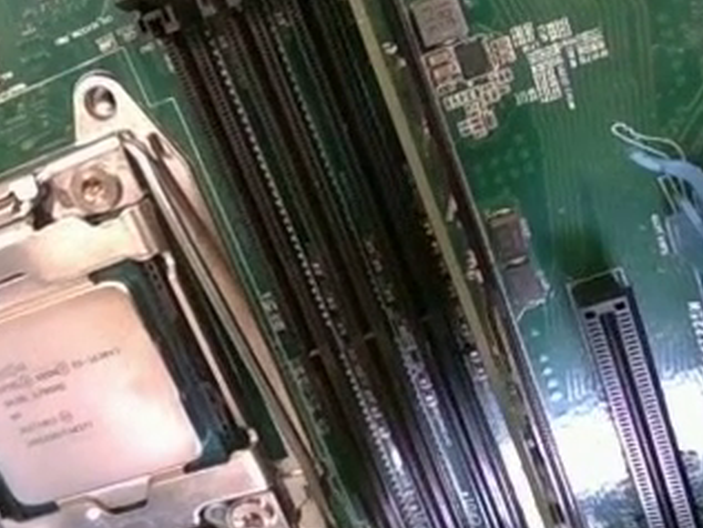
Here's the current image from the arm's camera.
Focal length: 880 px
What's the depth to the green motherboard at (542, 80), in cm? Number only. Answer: 14.2
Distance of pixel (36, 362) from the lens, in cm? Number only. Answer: 15.7
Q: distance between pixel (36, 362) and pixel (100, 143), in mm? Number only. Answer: 43
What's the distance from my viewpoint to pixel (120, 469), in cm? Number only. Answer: 16.3
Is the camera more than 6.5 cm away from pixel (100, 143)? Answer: yes
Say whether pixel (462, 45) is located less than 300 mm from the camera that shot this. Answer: yes
